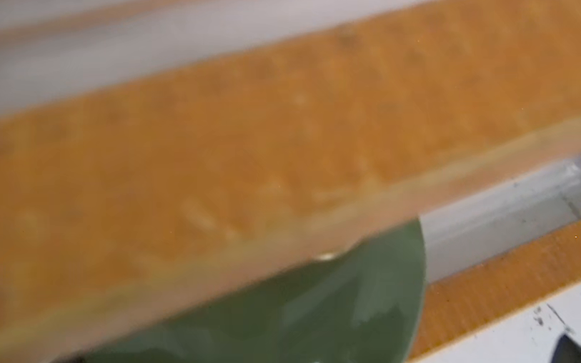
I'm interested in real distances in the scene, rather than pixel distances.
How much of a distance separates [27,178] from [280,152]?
0.84 inches

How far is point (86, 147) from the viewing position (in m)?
0.044

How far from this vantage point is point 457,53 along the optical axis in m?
0.049

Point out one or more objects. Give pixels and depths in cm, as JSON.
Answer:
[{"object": "dark green canister", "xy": [265, 359], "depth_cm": 9.4}]

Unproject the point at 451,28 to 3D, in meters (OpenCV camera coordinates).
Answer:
(0.018, -0.016, 0.050)

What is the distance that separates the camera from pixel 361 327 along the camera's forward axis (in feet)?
0.320

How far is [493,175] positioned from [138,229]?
0.035 m

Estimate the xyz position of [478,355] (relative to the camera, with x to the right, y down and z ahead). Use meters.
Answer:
(0.077, 0.064, 0.201)

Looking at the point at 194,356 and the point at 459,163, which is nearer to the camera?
the point at 459,163

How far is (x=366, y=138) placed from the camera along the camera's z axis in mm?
46

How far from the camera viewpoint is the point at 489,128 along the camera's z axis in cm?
4.7

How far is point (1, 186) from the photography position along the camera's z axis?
0.042m

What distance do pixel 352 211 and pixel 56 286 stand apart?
0.025 meters

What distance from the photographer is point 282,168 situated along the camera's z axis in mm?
44

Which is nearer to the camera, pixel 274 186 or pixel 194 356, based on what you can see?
pixel 274 186

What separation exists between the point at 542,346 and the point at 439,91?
0.636 feet

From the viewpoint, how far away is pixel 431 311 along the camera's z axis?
18.0 cm

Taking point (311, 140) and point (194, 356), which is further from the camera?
point (194, 356)
